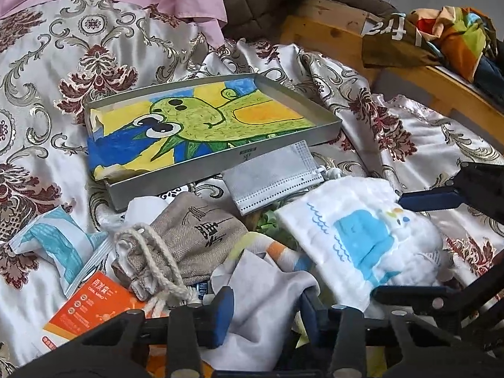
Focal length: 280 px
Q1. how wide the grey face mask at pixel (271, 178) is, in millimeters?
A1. 46

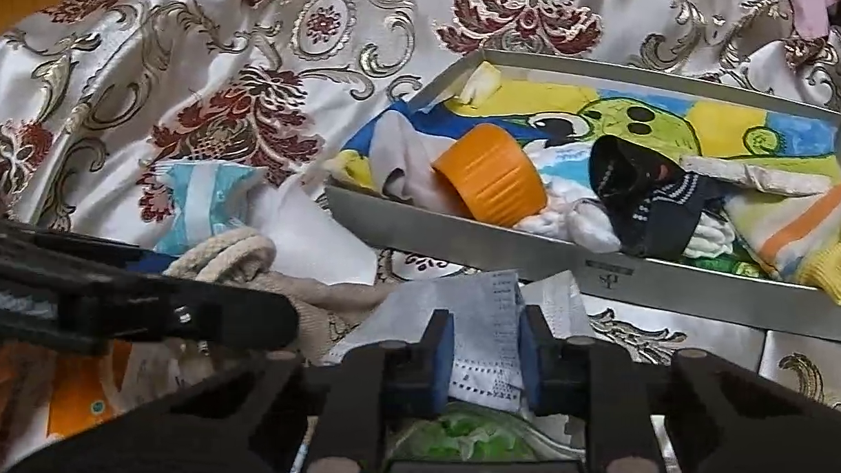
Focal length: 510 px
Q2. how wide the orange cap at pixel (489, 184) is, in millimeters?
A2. 41

